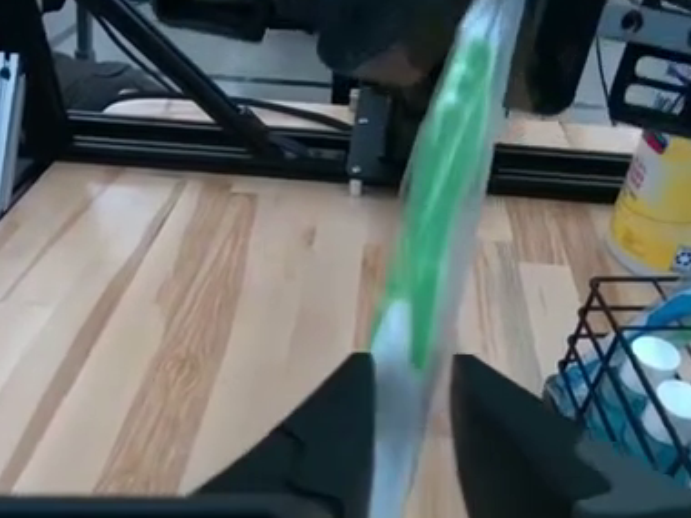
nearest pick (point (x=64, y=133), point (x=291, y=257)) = point (x=291, y=257)
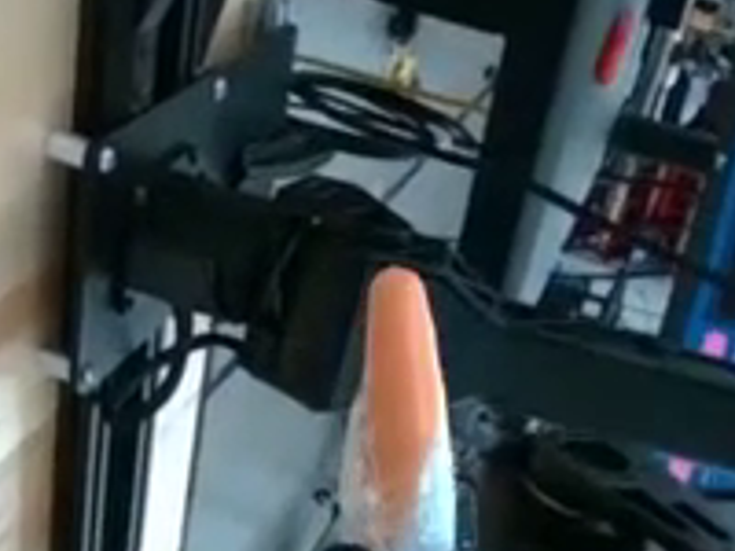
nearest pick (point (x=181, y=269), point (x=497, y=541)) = point (x=497, y=541)
